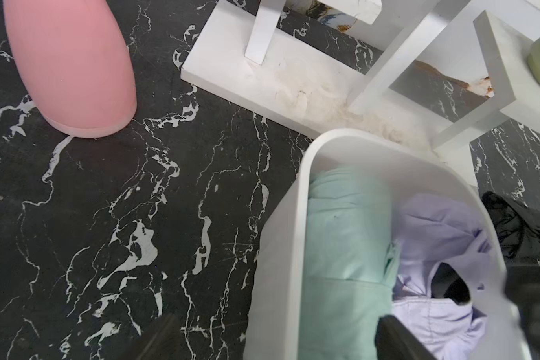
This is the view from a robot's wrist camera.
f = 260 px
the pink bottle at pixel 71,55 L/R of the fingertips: left
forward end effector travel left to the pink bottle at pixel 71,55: 5.3 inches
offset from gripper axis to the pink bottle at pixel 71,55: 5.6 inches to the left, then 3.1 inches up
